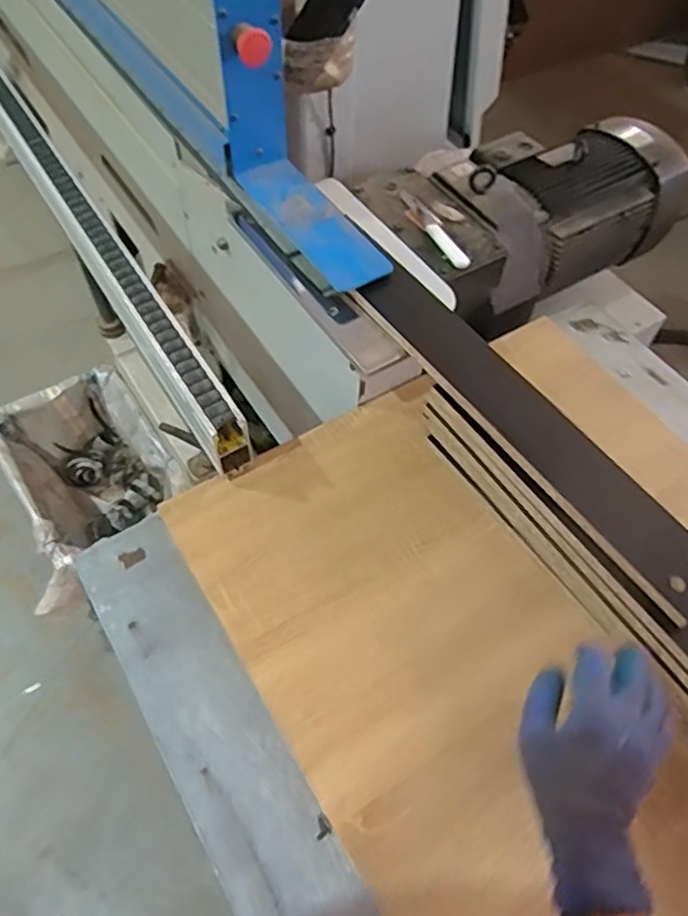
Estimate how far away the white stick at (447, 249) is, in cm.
90.1
